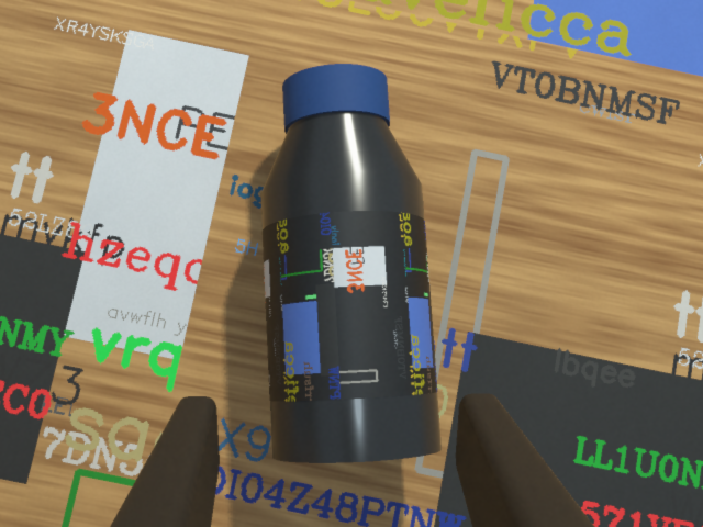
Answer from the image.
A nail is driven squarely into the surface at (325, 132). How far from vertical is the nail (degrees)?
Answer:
30°
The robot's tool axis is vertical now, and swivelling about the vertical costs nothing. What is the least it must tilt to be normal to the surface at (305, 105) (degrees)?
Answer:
39°
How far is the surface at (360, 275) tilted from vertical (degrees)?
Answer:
88°
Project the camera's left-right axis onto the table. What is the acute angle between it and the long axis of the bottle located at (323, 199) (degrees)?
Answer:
87°
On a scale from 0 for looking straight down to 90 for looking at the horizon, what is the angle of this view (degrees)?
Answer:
10°
